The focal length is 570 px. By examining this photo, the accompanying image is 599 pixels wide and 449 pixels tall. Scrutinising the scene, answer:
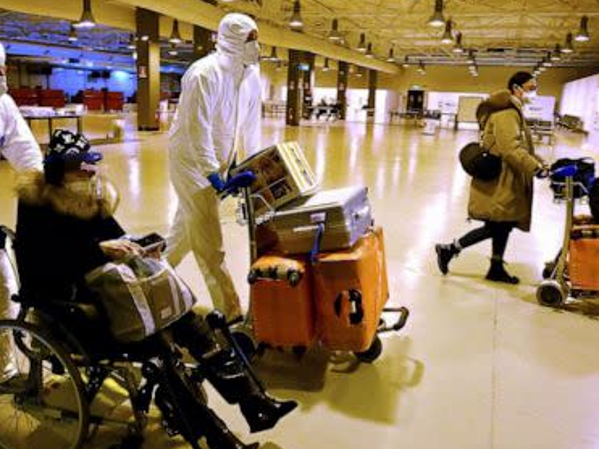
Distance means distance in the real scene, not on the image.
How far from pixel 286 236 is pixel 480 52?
29.0 metres

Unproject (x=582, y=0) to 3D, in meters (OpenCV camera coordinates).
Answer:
(6.49, -5.15, 14.07)

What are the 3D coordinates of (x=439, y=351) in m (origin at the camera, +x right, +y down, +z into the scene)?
(0.71, 0.65, 2.97)

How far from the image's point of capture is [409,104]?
98.3 ft

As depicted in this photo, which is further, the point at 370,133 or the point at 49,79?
the point at 49,79

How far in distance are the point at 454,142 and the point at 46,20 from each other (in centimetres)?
1407

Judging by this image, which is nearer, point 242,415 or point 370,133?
point 242,415

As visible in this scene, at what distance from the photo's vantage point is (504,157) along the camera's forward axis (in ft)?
12.7

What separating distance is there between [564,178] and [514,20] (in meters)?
16.0

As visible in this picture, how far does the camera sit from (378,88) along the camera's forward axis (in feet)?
131

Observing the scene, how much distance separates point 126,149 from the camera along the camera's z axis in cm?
1114

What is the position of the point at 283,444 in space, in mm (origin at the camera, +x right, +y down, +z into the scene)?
(-62, 818, 2092)

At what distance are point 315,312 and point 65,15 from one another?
13.7 m

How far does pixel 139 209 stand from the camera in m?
5.82

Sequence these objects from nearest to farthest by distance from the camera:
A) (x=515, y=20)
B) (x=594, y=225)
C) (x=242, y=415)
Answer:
(x=242, y=415) < (x=594, y=225) < (x=515, y=20)

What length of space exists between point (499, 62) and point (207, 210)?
33.7m

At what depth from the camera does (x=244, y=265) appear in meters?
4.05

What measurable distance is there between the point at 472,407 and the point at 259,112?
191 cm

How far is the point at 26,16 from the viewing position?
18369mm

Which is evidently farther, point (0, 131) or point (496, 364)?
point (496, 364)

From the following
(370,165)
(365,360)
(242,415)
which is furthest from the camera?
(370,165)

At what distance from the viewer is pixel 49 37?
25.0 meters

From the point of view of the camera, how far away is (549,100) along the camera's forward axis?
1005 inches
